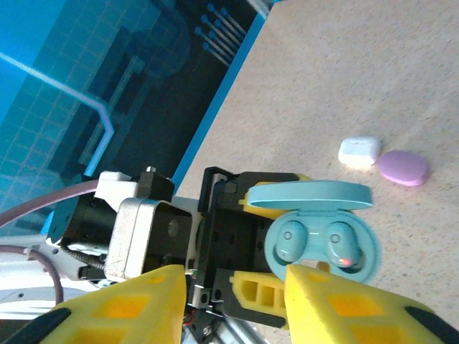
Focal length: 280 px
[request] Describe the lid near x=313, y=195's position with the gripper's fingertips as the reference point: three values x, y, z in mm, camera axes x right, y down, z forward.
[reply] (34, -26, 27)
